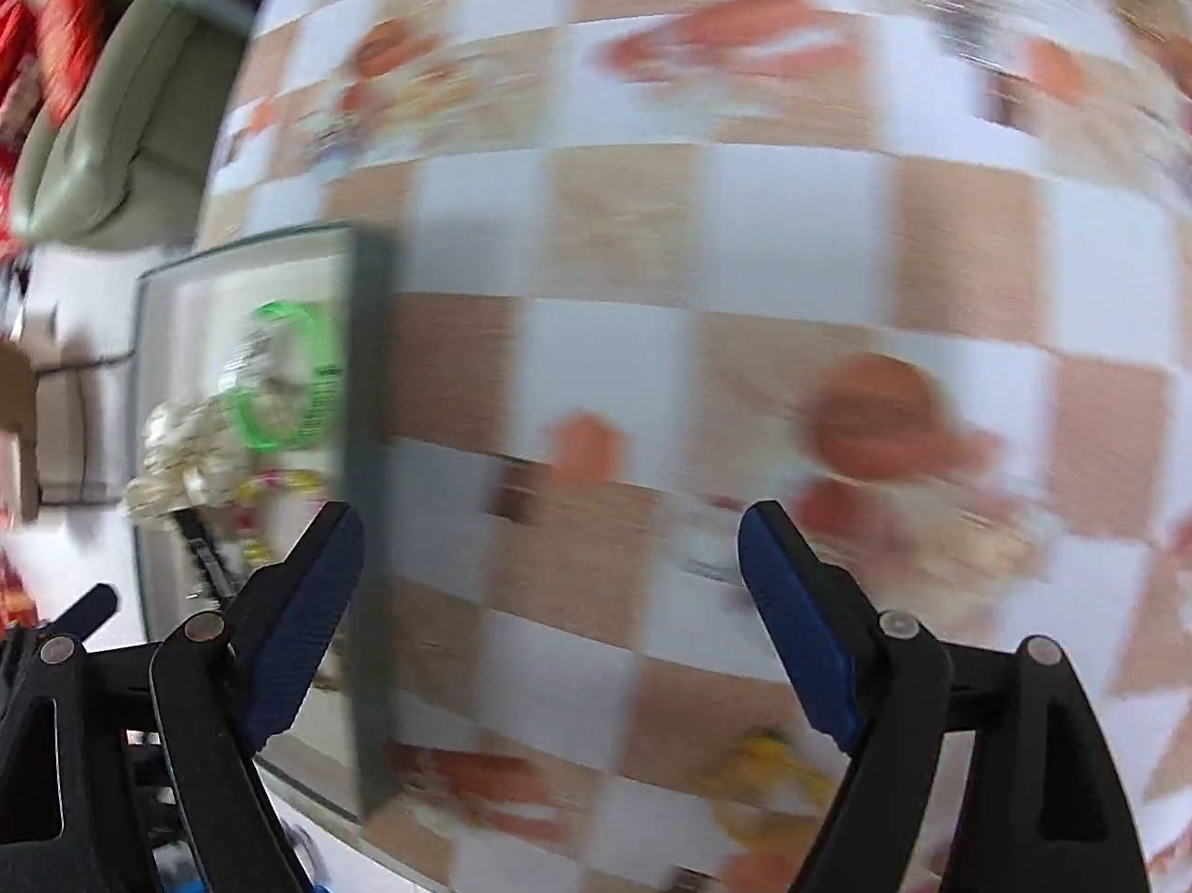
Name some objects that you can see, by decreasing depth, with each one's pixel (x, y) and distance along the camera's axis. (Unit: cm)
- grey shallow box: [192, 311]; 32.6 cm
- green bracelet: [314, 327]; 26.0 cm

